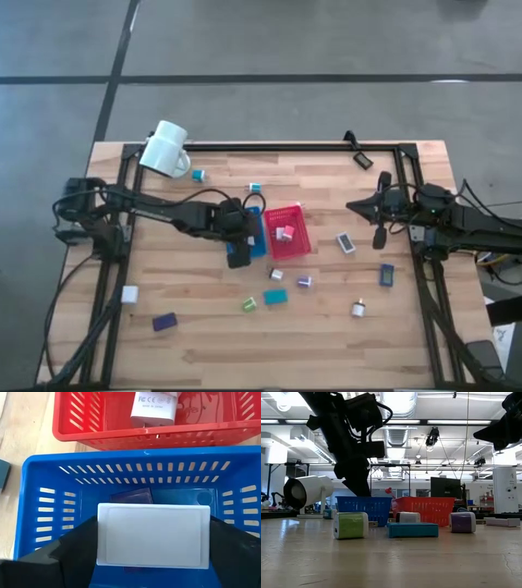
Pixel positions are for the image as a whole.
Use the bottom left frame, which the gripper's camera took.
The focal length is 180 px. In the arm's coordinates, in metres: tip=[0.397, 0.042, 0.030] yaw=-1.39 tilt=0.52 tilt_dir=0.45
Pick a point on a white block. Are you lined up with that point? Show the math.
White block: pixel (151, 534)
Going straight down, the gripper lands at: (152, 522)
Gap right in the picture ≈ 0.001 m
Gap up in the picture ≈ -0.005 m
Picture right, in the arm's axes = (cos(yaw), sin(yaw)) = (cos(-1.39), sin(-1.39)) = (0.180, -0.984)
Picture up, in the arm's axes = (-sin(yaw), cos(yaw)) = (0.984, 0.180)
Move = gap right × picture right + gap up × picture up = 0.001 × (0.180, -0.984) + (-0.005) × (0.984, 0.180) = (-0.005, -0.002) m
Target = tip + move = (0.397, 0.042) + (-0.005, -0.002) = (0.392, 0.040) m
Length of the move = √((-0.005)² + (-0.002)²) = 0.005 m
Lined up (within 0.02 m)? 0.005 < 0.02, so yes
